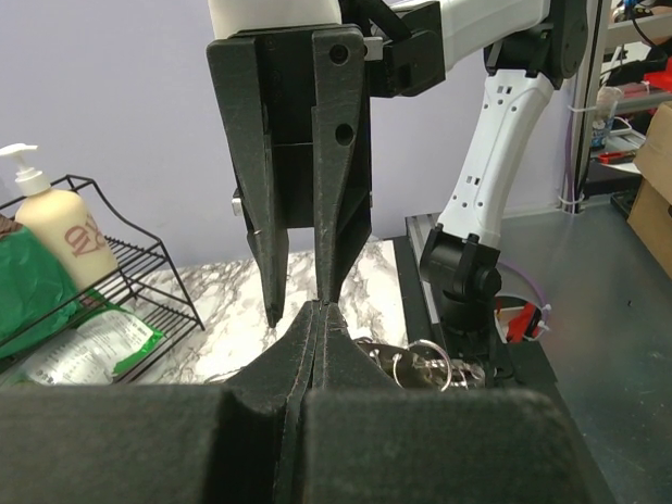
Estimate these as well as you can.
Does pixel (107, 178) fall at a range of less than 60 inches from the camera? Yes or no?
yes
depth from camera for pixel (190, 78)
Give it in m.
roughly 0.699 meters
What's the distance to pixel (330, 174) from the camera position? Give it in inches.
roughly 7.2 inches
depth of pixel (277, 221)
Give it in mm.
roughly 195 millimeters
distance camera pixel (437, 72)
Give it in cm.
roughly 31.3 centimeters
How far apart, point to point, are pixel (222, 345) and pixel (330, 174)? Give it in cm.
roughly 51.3 centimeters
